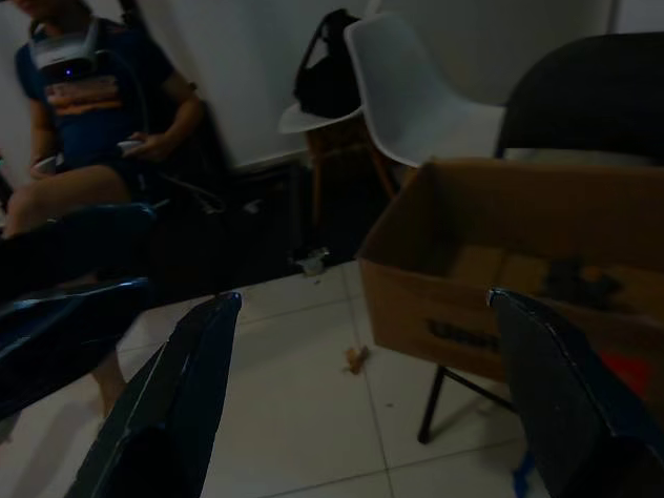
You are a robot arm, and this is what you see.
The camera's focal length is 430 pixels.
How far is pixel (581, 397) away from pixel (565, 276), in millimetres? Reply in plain English.
=> Around 590 millimetres.
How far is pixel (515, 460) away from pixel (369, 99), in millimetres? Reply in plain English.
=> Around 884 millimetres.
How far is pixel (354, 377) away from pixel (146, 140), in millimetres? Reply in plain English.
=> Around 820 millimetres.
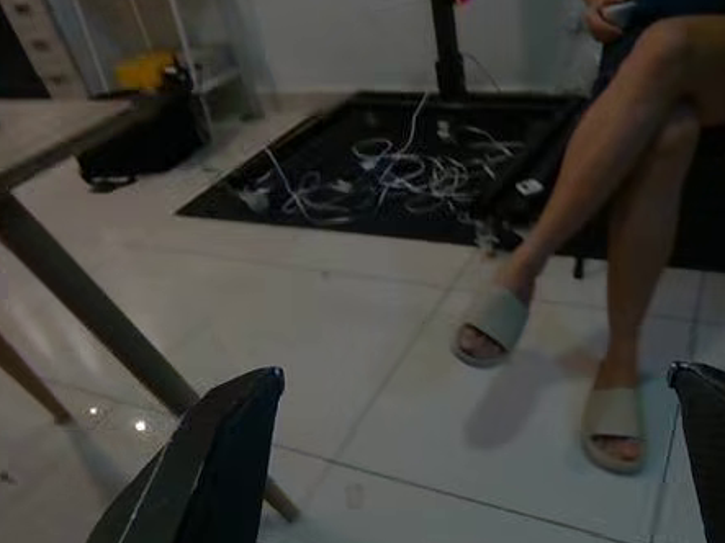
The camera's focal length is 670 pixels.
How far is pixel (498, 219) away from pixel (640, 12), in millimetres? Reply in plain English.
=> Around 536 millimetres.
How far is pixel (344, 538) away from pixel (339, 444), in millimetres? Reply in plain English.
=> Around 196 millimetres.
How far is pixel (571, 373) away from pixel (522, 254), in millimetres? Reply in plain English.
=> Around 294 millimetres.
